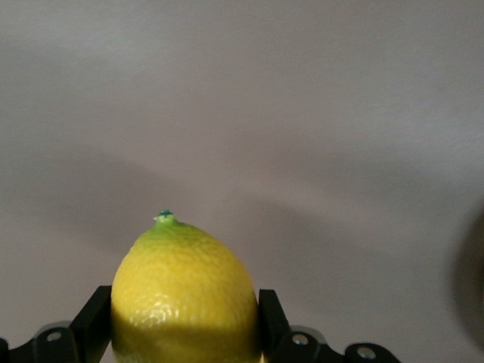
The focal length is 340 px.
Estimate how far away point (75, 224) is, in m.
0.30
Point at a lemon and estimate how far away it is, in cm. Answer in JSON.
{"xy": [186, 333], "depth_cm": 12.1}
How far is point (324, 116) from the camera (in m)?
0.26
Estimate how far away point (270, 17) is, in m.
0.24
